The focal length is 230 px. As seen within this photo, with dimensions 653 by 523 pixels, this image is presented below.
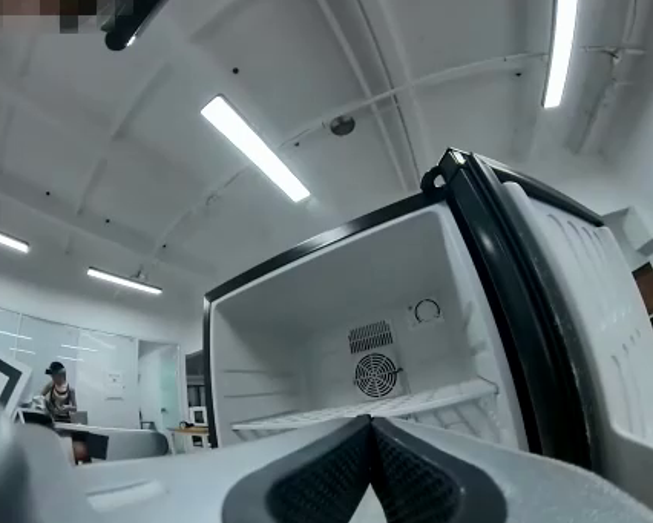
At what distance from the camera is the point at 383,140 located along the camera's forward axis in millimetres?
2253

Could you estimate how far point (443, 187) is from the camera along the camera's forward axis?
0.761 feet

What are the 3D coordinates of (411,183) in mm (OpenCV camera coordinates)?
(1000, -982, 2693)

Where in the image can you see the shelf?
(325,414)

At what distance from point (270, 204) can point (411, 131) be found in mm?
1726

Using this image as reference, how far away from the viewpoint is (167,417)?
353.6 centimetres

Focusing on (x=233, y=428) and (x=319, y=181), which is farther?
(x=319, y=181)

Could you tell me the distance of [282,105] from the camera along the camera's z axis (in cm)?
193.8

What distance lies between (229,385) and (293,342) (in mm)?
176

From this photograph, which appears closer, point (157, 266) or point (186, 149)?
point (186, 149)

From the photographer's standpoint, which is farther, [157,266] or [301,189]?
[157,266]

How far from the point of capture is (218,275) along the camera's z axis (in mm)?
3767

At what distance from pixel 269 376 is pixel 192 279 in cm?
401.6

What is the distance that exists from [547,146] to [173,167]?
13.759ft

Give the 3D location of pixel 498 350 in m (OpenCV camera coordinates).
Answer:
(0.140, 0.069, 0.147)

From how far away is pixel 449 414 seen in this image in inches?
7.20

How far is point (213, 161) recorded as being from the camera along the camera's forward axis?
222.6 centimetres

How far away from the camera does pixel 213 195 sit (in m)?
2.536
